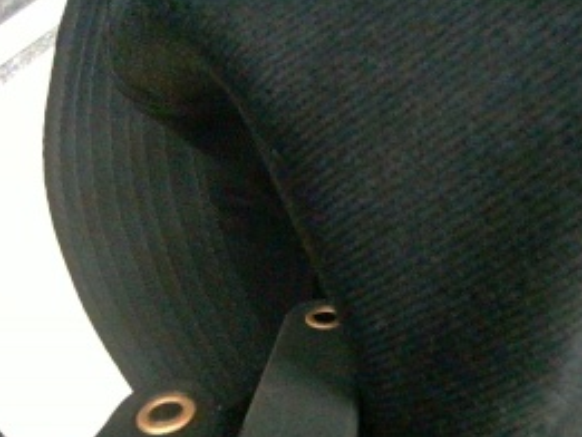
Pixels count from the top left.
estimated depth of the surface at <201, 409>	6.8 centimetres
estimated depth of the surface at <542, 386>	5.3 centimetres
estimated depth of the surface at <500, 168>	5.1 centimetres
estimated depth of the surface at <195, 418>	6.7 centimetres
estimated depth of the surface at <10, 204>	42.4 centimetres
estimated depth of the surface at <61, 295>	39.9 centimetres
